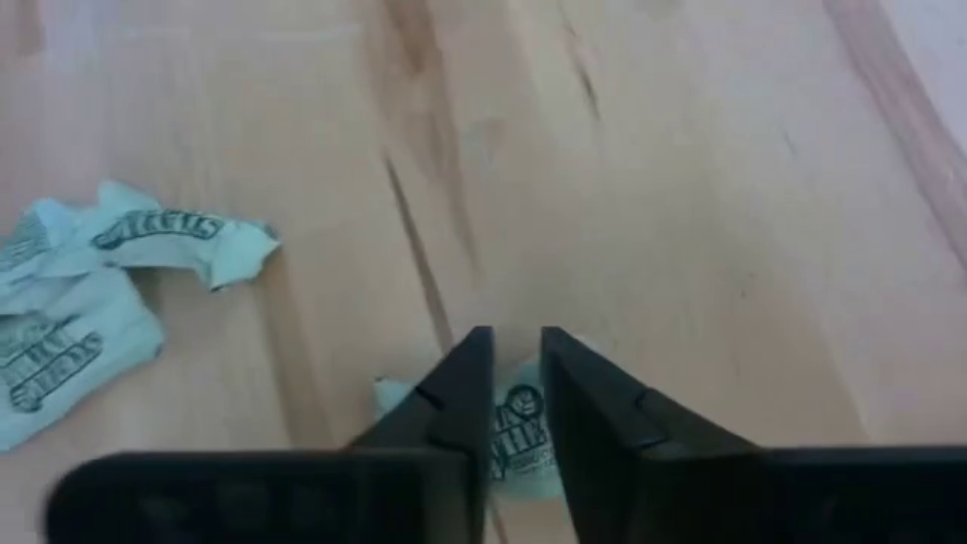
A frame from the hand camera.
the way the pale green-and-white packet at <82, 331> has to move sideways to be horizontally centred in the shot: right.
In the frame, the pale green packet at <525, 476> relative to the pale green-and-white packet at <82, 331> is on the right.
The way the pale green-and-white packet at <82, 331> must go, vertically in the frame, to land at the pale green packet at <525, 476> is down.
